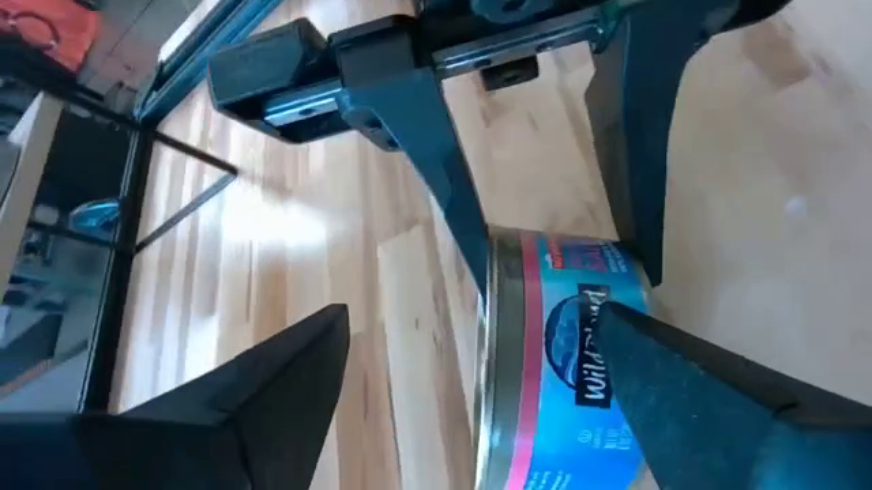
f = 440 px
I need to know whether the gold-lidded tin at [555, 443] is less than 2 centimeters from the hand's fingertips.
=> No
